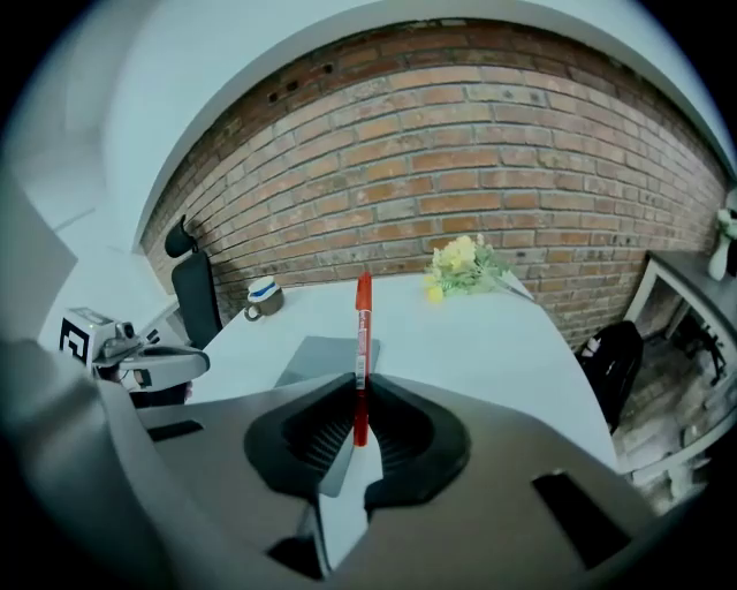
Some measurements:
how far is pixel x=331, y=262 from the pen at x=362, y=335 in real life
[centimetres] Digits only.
52.7
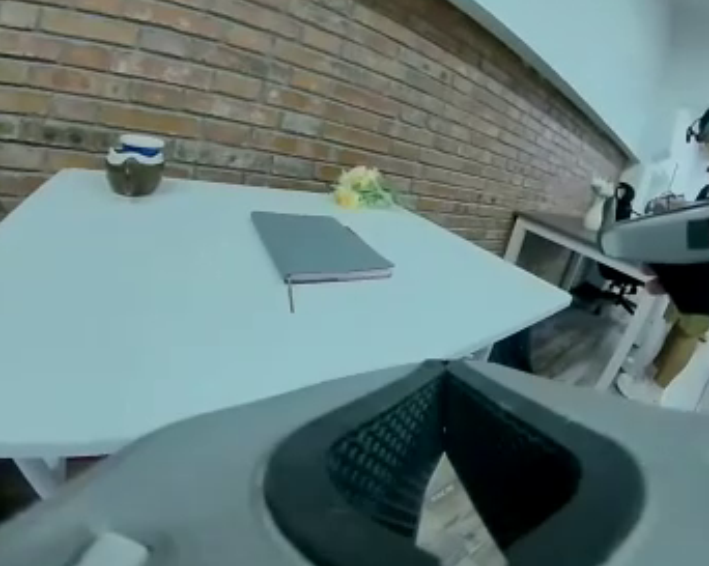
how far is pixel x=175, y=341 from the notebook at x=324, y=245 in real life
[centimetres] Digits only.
25.6
